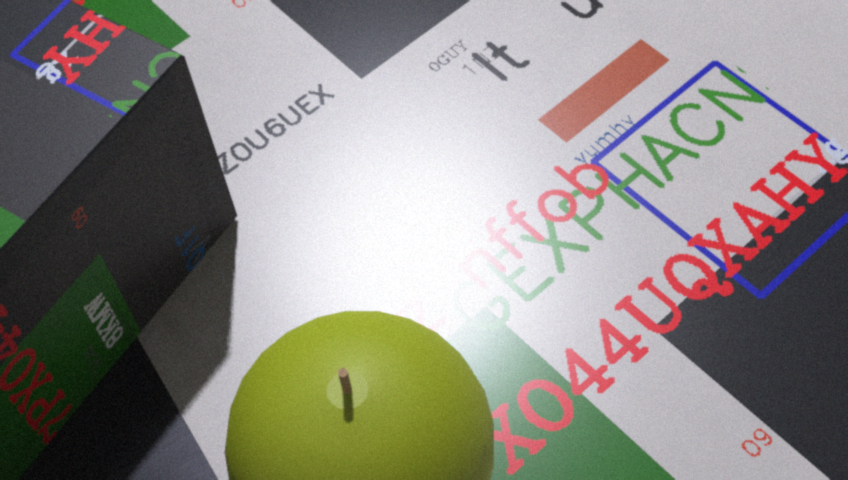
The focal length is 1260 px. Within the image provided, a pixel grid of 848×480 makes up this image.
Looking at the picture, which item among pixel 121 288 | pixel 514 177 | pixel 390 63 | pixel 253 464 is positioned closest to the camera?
pixel 253 464

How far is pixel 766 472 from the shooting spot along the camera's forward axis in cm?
37.7

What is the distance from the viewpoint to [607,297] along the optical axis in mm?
412

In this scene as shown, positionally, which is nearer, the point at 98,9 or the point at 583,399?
the point at 583,399

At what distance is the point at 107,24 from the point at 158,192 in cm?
5.2

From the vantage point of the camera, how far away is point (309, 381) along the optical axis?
0.326m

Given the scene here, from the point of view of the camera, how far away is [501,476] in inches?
15.00

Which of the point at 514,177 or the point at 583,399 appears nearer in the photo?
the point at 583,399

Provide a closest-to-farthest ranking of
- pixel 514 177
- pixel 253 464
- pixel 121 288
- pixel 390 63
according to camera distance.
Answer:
pixel 253 464 → pixel 121 288 → pixel 514 177 → pixel 390 63

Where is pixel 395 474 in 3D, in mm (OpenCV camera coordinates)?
(-7, 59, 317)

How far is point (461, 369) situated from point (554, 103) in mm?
148

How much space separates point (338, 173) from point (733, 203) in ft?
0.449

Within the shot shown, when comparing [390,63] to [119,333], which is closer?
[119,333]

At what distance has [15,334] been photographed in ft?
1.158

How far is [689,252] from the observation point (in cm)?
41.9

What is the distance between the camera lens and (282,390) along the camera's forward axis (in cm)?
32.7

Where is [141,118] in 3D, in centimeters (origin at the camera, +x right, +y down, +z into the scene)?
(-8.1, -3.5, 35.9)

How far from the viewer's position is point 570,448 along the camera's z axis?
38.5 centimetres

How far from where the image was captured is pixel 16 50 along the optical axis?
0.368 metres

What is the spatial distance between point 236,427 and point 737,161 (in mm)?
204

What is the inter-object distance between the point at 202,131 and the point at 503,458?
137 millimetres

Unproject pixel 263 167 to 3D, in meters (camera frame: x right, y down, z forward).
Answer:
(-0.057, -0.026, 0.448)

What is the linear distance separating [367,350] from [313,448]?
0.098 ft
